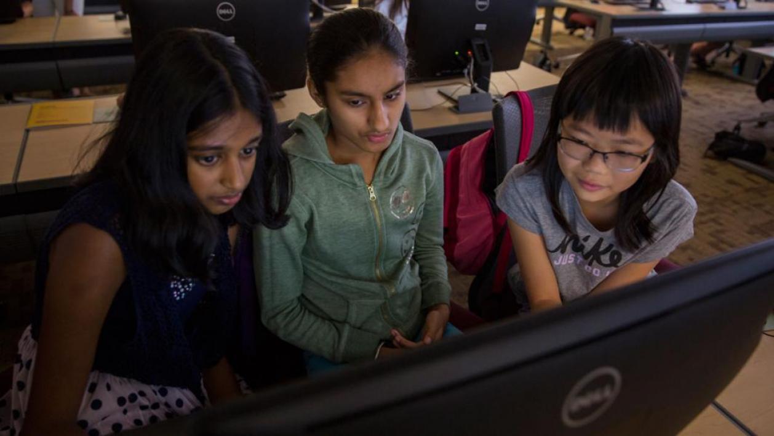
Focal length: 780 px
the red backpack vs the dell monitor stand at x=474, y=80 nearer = red backpack
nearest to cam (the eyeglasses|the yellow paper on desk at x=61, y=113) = eyeglasses
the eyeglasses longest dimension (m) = 0.15
